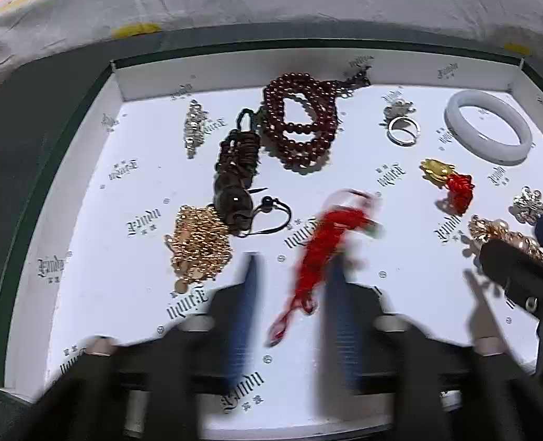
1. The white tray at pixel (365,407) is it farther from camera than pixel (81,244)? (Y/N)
N
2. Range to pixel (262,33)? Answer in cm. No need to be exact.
31 cm.
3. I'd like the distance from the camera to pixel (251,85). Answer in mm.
Maybe 204 mm.
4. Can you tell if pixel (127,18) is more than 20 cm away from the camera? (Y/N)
Y
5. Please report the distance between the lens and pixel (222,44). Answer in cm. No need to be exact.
Approximately 19 cm.
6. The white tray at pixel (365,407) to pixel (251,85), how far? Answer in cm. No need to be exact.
Just about 20 cm.
